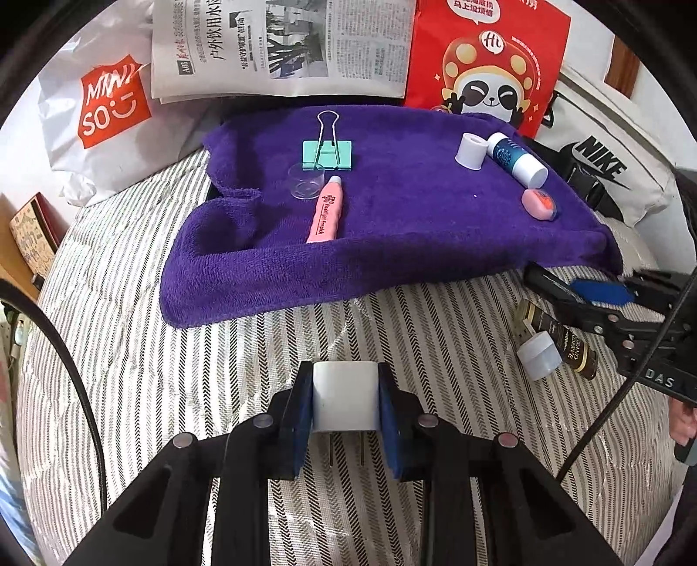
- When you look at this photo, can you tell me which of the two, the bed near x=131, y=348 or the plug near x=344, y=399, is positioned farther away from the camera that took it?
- the bed
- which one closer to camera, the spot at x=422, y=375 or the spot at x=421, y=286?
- the spot at x=422, y=375
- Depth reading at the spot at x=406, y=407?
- 8.7 cm
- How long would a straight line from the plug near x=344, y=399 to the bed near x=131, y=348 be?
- 13.4 cm
